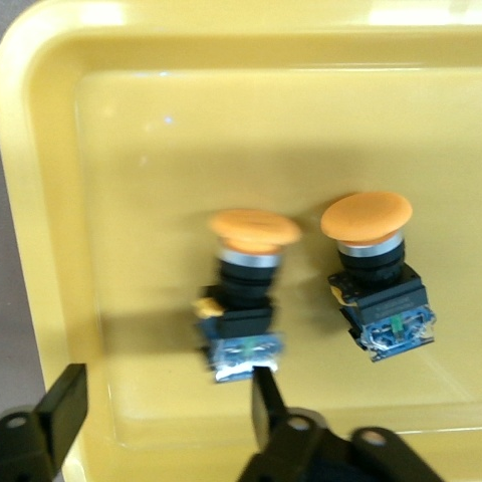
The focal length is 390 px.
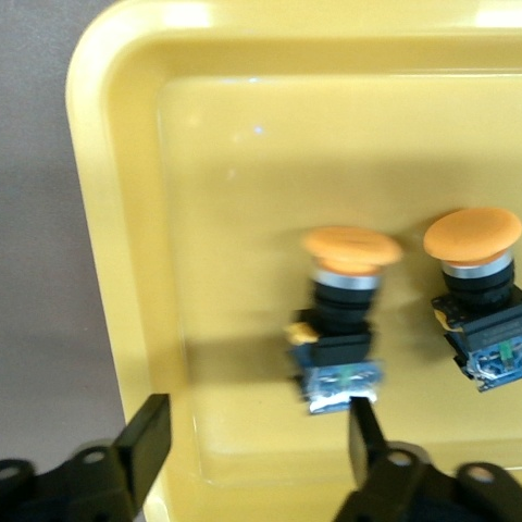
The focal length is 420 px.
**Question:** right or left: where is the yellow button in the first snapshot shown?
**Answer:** Right.

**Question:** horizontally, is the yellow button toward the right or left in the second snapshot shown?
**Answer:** Right.

